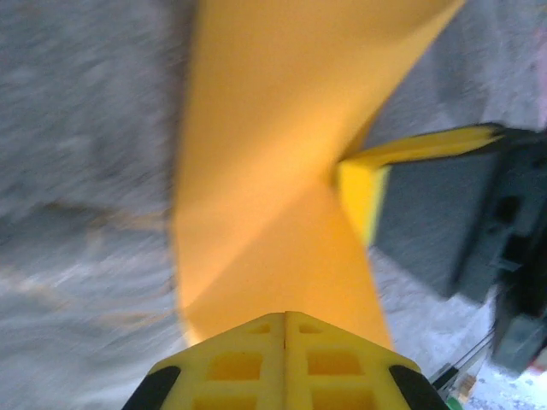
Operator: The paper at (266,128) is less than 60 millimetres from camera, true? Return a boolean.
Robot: false
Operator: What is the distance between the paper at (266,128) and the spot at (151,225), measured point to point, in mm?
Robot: 53 millimetres
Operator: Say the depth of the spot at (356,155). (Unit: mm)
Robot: 158 millimetres
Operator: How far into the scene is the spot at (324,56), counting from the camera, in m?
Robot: 0.129 metres
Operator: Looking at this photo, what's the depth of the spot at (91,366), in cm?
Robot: 11.6 centimetres
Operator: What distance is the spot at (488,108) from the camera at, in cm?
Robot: 24.1 centimetres
